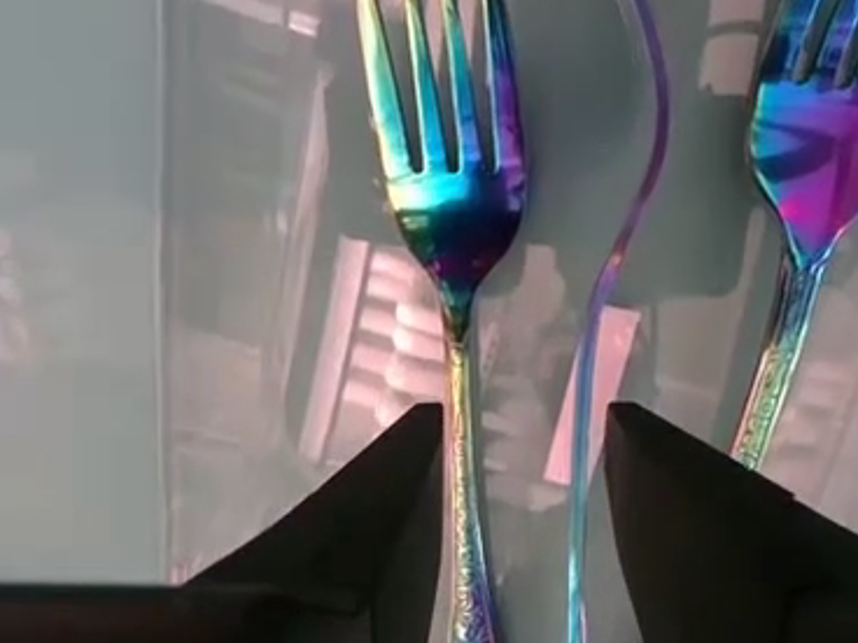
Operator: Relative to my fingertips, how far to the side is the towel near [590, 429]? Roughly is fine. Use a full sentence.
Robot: The camera can't see the towel from here.
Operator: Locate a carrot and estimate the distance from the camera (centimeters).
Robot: I can't answer that: there isn't a carrot in the photo.
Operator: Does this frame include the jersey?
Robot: No.
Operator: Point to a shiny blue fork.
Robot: [451, 201]
